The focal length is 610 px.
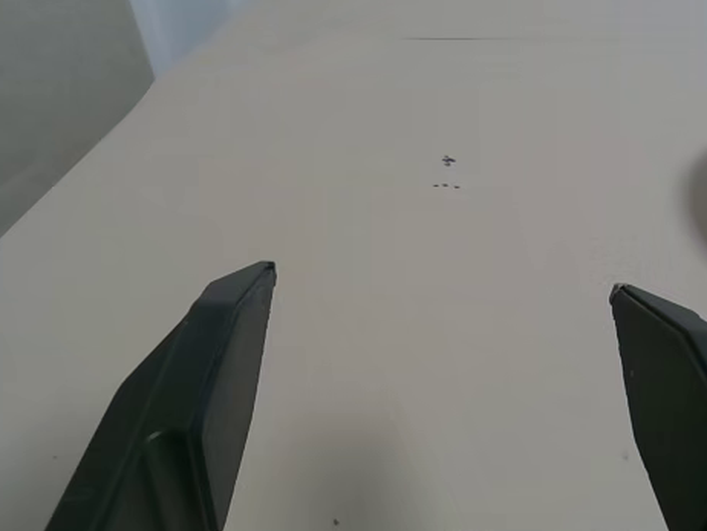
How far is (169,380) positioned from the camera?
0.087 metres

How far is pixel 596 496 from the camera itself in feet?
0.543

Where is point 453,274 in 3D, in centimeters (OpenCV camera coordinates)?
(4.1, 0.4, 24.5)

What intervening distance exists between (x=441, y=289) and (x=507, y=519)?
0.097 metres

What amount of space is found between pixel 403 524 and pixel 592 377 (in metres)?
0.079

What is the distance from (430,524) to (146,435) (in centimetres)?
11.4

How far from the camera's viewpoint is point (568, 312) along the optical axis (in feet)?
0.718

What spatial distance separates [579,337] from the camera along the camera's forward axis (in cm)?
21.0

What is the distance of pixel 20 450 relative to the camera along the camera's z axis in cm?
21.2

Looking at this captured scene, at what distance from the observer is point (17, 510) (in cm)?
19.5

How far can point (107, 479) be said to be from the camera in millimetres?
73

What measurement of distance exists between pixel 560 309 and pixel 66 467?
0.586 feet

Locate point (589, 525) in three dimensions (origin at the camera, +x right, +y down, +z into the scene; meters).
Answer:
(0.064, 0.071, 0.160)

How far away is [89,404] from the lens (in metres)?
0.223

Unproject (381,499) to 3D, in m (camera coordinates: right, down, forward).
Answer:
(0.008, 0.068, 0.177)

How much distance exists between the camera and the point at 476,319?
8.90 inches
